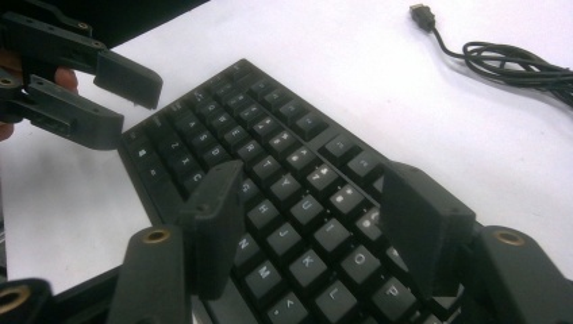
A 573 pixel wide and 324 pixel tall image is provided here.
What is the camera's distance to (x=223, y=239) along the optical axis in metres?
0.076

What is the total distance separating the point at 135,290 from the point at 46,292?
18mm

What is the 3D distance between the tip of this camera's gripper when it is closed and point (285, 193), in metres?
0.051

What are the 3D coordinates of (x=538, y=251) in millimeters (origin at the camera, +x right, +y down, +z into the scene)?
(52, 19, 60)

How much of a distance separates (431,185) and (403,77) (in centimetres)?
17.8

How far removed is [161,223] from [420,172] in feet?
0.475

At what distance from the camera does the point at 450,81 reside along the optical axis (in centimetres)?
22.2

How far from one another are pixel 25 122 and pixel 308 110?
0.289m

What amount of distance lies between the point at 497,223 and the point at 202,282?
0.156 meters

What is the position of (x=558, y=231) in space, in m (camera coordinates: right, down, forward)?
(0.135, 0.035, 0.145)

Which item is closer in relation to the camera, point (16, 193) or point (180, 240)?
point (180, 240)

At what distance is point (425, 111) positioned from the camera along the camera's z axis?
20.9 centimetres

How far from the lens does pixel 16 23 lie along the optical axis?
0.166 metres

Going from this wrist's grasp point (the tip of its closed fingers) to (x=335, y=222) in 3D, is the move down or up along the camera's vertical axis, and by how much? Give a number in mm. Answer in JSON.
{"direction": "down", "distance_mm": 23}

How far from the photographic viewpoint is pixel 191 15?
0.380 m

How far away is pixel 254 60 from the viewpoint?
288 mm

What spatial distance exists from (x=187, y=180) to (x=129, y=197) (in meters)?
0.057

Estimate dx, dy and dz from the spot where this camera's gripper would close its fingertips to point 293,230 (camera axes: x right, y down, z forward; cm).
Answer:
(-0.5, 2.8, 3.6)

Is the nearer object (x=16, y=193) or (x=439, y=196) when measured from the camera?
(x=439, y=196)

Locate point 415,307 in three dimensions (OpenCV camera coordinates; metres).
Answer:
(0.052, 0.058, 0.117)

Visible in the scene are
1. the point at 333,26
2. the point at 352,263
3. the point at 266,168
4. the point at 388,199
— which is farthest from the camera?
the point at 333,26

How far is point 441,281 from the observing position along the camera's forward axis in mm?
73

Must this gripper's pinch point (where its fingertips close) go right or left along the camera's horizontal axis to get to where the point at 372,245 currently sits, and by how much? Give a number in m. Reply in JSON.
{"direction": "right", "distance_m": 0.031}

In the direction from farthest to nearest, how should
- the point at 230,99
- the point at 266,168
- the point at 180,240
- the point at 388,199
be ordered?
the point at 230,99
the point at 266,168
the point at 388,199
the point at 180,240

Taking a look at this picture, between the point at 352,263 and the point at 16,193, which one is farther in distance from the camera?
the point at 16,193

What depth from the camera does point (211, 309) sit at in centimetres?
13.5

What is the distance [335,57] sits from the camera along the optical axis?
0.266m
